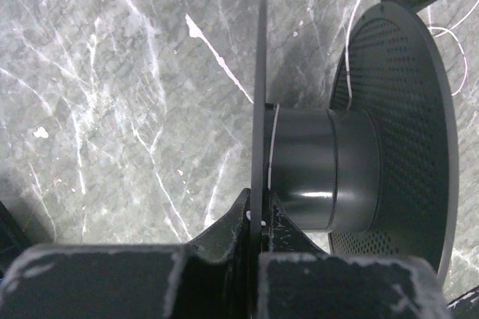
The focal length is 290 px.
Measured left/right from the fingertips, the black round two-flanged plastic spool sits 0.065 m to the right.
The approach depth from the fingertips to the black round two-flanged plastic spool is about 0.029 m.
